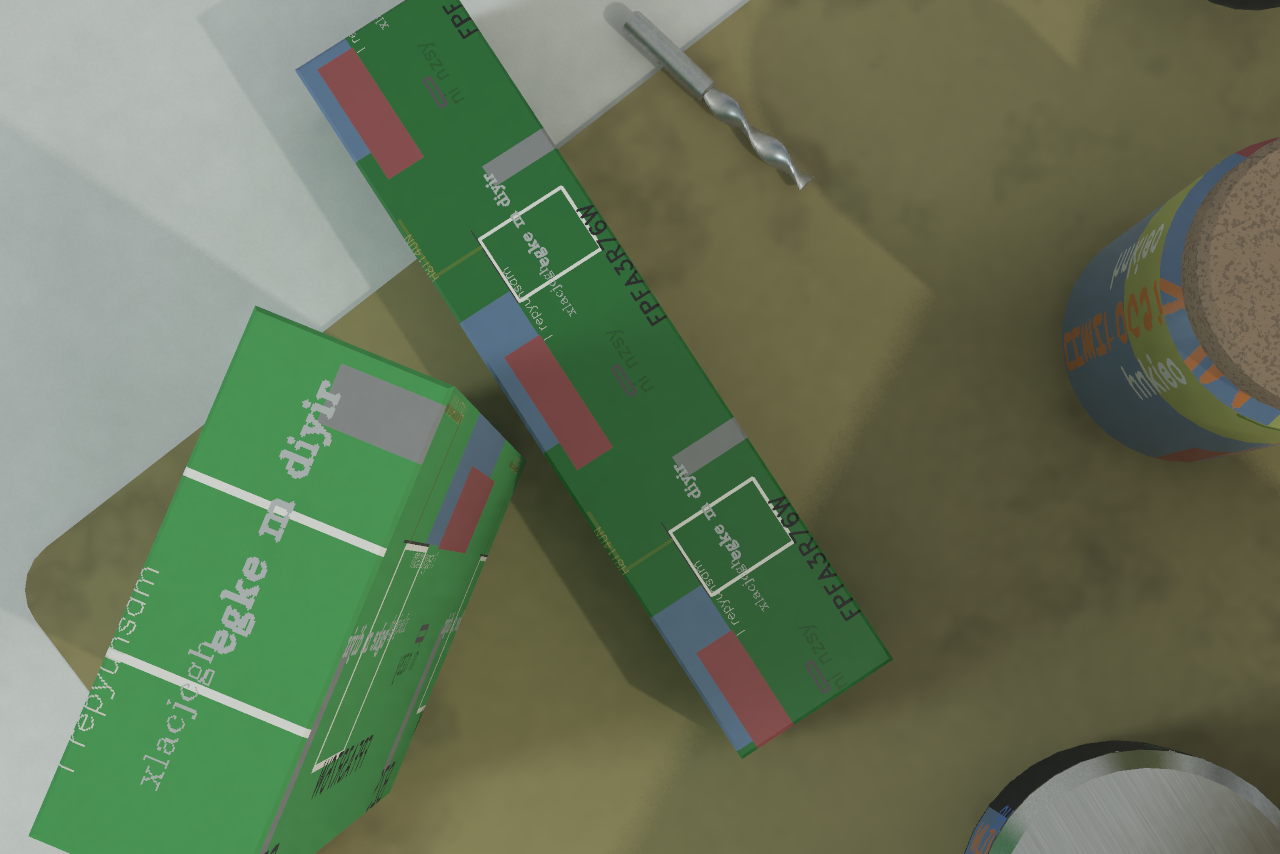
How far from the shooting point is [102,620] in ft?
1.599

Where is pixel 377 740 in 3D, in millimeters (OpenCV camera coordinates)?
(-57, 68, 404)

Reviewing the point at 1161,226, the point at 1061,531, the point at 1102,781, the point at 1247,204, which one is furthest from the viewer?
the point at 1061,531

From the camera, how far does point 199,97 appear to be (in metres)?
0.501

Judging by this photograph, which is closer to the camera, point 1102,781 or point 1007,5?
point 1102,781

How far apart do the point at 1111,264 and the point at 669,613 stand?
0.135m

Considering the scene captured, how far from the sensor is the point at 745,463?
0.453 m

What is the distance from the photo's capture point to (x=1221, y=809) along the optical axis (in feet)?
1.470

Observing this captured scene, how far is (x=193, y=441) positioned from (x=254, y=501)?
0.197 meters

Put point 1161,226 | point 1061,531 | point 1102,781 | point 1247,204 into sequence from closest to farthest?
point 1247,204
point 1161,226
point 1102,781
point 1061,531

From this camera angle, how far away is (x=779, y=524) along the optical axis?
1.483ft

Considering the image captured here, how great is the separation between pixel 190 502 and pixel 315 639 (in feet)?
0.099

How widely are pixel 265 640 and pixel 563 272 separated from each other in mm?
177

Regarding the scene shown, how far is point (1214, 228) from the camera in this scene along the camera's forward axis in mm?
375

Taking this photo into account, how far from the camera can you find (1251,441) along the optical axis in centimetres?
41.8

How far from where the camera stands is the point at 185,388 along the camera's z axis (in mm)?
494

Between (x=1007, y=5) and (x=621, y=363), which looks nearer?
(x=621, y=363)

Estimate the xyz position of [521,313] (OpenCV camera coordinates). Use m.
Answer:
(-0.029, -0.028, 0.457)

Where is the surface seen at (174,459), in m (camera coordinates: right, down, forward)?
(-0.122, 0.009, 0.491)

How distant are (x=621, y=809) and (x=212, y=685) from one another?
202mm

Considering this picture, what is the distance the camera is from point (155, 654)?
30.1 centimetres

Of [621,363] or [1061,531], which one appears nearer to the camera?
[621,363]

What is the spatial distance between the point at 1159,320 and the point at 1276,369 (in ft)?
0.105
